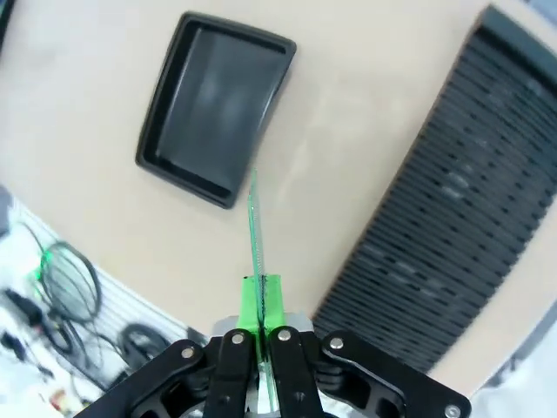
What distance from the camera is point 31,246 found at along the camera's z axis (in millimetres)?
676

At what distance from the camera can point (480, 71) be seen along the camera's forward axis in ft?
0.810

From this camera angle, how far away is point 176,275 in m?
0.422

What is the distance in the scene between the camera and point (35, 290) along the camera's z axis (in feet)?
2.243

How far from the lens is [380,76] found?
0.293 metres

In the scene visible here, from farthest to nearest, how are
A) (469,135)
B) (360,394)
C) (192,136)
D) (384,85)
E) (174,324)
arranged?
1. (174,324)
2. (192,136)
3. (384,85)
4. (469,135)
5. (360,394)

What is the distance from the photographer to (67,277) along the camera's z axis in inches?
27.32

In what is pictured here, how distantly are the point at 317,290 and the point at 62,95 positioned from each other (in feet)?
1.568

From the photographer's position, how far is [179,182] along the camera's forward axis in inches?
13.83

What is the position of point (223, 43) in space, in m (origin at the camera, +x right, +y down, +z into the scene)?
(-0.064, -0.194, 0.316)

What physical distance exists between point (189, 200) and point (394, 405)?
13.67 inches

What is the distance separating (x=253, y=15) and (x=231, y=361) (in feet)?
1.120

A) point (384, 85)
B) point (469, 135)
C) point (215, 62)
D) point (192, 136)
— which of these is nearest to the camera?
point (469, 135)

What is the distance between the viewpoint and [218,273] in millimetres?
404

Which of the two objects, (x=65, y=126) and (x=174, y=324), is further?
(x=174, y=324)

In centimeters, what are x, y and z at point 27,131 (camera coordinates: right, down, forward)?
(-45.5, -15.2, 42.3)

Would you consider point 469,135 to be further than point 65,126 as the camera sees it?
No

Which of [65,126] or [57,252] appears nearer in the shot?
[65,126]

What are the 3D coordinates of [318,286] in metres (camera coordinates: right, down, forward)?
(0.048, 0.087, 0.377)

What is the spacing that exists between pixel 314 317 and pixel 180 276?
0.192 metres

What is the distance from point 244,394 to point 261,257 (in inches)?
11.99

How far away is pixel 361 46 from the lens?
288 mm

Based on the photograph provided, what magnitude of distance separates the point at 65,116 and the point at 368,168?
445mm
